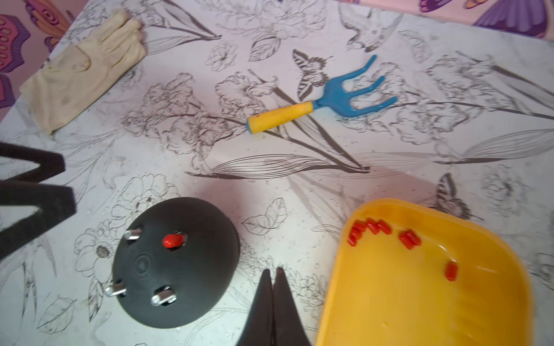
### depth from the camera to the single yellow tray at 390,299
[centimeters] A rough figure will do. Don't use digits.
twenty-three centimetres

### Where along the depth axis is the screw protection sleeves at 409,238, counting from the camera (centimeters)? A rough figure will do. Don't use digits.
twenty-four centimetres

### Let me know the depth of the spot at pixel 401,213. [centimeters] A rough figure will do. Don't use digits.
twenty-two centimetres

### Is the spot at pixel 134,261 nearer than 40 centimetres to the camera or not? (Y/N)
Y

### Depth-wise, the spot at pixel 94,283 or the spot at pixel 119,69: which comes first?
the spot at pixel 94,283

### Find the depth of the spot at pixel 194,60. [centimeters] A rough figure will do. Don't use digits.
thirty-six centimetres

